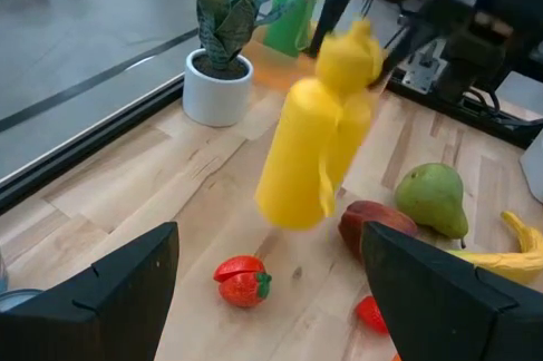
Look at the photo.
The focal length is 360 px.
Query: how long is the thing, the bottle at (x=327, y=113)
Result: 18.8 cm
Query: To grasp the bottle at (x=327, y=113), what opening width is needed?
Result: 6.7 cm
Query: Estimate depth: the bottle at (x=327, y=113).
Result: 27.3 cm
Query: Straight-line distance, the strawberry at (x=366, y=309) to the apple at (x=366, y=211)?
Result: 10.0 cm
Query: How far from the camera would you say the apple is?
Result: 38.4 cm
